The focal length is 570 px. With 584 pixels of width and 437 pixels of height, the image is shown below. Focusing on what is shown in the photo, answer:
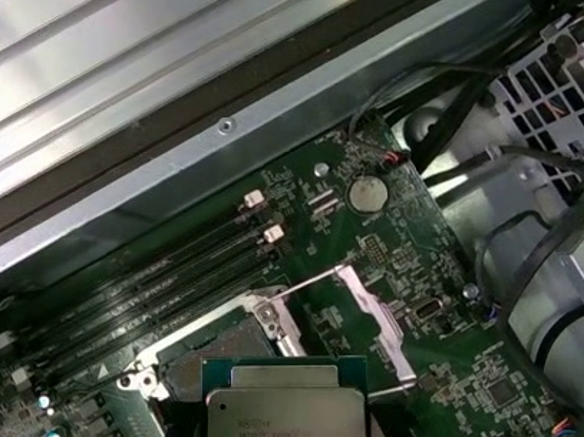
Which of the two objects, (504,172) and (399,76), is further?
(504,172)

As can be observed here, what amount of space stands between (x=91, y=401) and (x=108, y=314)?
0.147 feet

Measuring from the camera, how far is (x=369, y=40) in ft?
0.532

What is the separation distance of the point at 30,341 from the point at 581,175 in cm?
28.8

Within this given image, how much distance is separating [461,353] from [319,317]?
0.076 metres

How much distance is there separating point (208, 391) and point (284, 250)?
0.148m

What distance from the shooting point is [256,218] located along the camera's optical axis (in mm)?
293

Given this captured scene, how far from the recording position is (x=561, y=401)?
30.0 centimetres

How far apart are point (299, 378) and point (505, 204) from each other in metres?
0.219

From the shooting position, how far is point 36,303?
297 millimetres

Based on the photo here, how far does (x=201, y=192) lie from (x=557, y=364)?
0.701ft

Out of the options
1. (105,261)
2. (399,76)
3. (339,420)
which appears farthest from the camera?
(105,261)

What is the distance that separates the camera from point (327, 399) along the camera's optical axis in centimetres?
14.8

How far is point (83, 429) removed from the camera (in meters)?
0.295

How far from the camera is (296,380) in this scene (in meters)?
0.150

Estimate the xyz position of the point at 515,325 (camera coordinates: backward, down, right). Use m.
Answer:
(-0.324, 0.058, 0.122)

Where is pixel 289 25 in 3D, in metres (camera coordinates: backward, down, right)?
(-0.342, -0.119, -0.002)

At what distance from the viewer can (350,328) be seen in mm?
306

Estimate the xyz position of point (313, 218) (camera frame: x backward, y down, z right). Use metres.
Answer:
(-0.308, 0.000, 0.011)

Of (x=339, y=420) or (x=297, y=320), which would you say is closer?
(x=339, y=420)

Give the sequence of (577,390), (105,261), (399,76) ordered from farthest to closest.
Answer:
(577,390)
(105,261)
(399,76)

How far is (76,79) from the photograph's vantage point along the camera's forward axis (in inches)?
13.13

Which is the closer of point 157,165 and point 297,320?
point 157,165
